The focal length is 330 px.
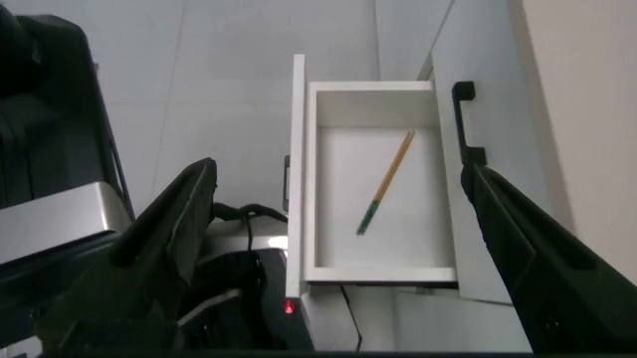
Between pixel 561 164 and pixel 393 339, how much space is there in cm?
75.2

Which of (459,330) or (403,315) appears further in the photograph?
(403,315)

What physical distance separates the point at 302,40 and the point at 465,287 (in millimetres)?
985

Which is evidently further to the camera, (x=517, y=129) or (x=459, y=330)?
(x=459, y=330)

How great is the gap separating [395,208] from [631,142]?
16.23 inches

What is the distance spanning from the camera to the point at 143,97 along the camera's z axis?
3.697ft

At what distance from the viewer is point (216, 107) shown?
42.68 inches

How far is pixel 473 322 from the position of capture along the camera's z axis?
364mm

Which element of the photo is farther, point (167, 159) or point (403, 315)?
point (167, 159)

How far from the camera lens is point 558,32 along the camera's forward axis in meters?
0.237

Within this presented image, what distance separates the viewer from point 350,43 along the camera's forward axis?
109.7 cm

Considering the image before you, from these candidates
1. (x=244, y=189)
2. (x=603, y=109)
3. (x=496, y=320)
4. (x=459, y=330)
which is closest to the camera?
(x=603, y=109)

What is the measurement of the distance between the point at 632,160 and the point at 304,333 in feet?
2.149

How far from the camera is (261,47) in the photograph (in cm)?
113.5

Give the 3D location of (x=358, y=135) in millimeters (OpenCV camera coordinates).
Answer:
(83, -83, 644)

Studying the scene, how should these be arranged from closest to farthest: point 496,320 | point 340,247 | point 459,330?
1. point 496,320
2. point 459,330
3. point 340,247

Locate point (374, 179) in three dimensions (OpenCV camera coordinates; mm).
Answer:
(112, 4, 627)

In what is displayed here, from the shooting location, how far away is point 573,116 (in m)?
0.215

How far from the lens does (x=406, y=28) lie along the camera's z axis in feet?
2.140

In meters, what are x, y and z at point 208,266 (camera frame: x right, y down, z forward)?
(-0.256, 0.210, 0.762)

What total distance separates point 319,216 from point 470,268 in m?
0.301

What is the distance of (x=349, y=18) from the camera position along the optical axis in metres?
1.129

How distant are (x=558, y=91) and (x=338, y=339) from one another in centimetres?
64.4
